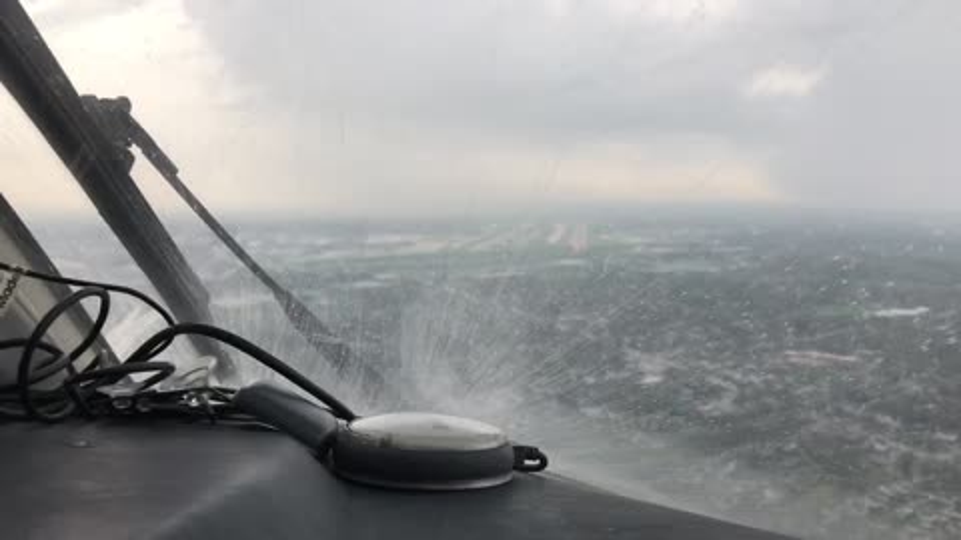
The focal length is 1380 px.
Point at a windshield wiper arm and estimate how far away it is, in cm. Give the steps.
Pixel: (167, 169)
Edges: (91, 97), (379, 389)
Span in pixels = √((379 - 91)² + (389 - 97)²) = 410 px
True span ≈ 38.0 cm
Distance = focal length × true span / span in pixels = 1380 × 38.0 / 410 = 127.9 cm
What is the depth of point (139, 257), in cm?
131.1
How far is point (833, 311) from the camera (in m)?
1.493
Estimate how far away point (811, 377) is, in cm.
134.2
